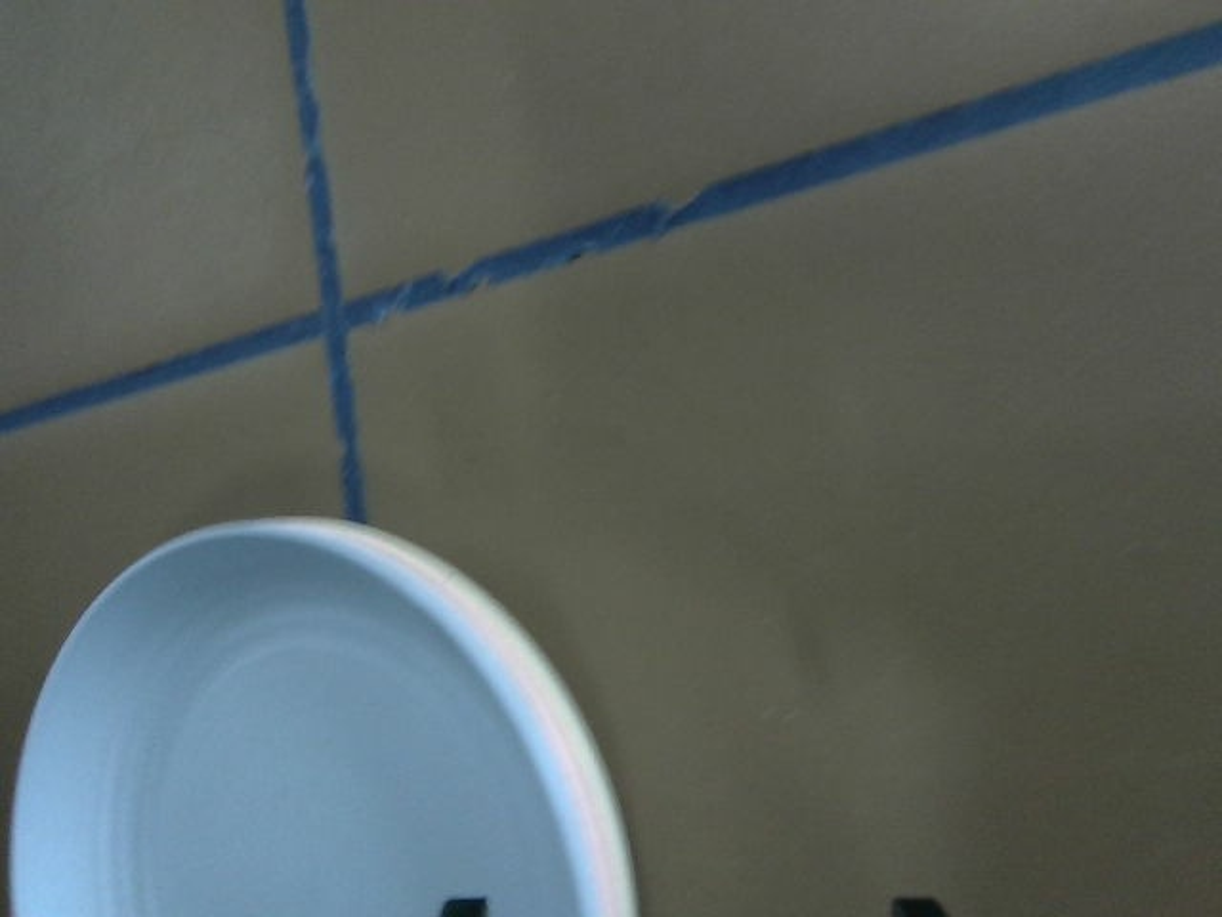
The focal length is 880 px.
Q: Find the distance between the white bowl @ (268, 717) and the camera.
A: The camera is 29.9 centimetres from the white bowl @ (268, 717).
